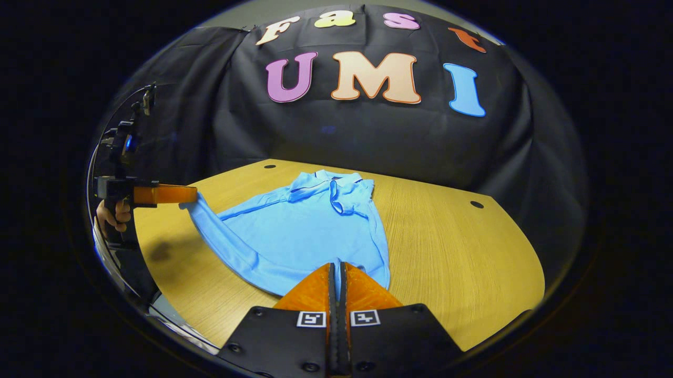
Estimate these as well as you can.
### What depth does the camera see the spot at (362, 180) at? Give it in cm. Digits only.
51.2

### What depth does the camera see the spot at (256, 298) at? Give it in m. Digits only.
0.153

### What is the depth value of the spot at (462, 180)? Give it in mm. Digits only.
556

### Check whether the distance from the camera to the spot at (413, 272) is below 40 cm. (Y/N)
Y

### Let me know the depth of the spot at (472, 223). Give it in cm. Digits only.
31.8

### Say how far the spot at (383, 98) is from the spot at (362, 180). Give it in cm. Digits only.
39.0

